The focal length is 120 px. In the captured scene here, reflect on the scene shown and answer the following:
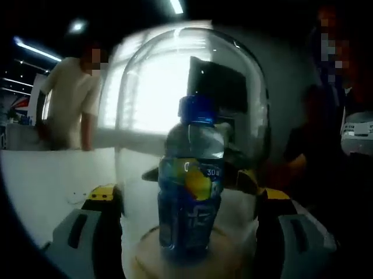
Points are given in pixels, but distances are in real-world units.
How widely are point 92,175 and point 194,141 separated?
0.48 meters

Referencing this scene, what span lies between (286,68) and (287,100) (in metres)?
0.46

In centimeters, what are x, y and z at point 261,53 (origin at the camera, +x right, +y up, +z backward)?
(90.0, 104.2, -110.3)

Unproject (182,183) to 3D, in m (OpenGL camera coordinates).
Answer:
(-0.006, -0.039, -0.096)

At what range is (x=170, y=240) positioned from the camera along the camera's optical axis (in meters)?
0.10

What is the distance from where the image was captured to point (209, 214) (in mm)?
99

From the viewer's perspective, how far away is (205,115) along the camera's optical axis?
4.17 inches

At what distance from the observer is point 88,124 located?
0.68 metres

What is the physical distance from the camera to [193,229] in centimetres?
9.5

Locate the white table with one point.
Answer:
[46, 186]

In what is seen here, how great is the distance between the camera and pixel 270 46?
3.469ft

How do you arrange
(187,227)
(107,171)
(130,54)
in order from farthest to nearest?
(130,54) > (107,171) > (187,227)

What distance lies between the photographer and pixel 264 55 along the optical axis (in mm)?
1089

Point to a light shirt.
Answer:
(69, 105)

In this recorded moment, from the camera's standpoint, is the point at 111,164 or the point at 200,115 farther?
the point at 111,164

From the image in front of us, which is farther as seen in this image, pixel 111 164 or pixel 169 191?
pixel 111 164

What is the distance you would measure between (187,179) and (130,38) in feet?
9.38

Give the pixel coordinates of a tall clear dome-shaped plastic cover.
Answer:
(192, 105)

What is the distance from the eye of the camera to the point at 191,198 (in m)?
0.09

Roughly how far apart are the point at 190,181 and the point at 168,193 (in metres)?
0.03
